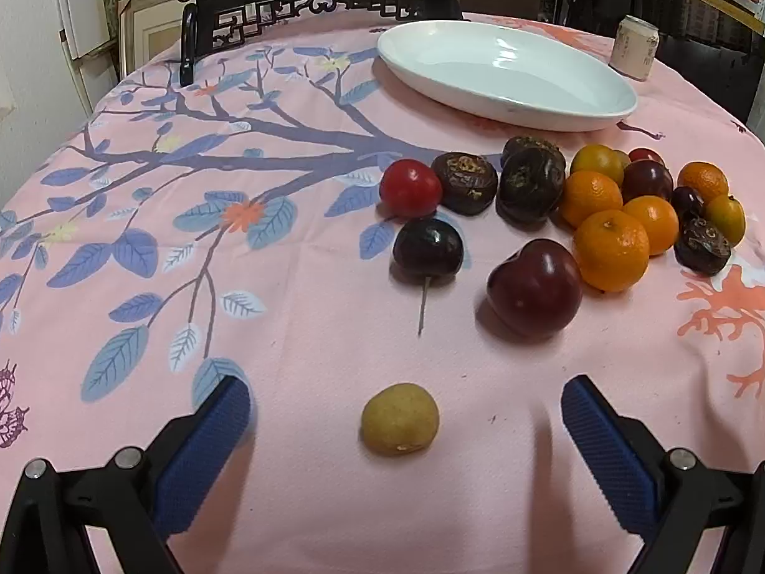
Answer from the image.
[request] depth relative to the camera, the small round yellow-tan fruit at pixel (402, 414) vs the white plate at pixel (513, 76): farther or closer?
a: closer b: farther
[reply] a: closer
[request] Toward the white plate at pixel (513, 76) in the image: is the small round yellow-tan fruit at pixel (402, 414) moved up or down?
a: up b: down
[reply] a: up
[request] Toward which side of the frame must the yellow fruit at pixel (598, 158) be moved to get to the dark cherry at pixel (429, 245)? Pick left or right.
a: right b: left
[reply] b: left
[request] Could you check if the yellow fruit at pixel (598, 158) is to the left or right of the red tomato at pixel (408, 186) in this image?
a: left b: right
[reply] b: right
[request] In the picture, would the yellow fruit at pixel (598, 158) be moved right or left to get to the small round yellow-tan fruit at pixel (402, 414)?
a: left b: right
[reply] a: left
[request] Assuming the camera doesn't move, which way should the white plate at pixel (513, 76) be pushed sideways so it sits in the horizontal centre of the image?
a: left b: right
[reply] a: left
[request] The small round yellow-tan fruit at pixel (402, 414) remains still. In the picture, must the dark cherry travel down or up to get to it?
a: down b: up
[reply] a: down
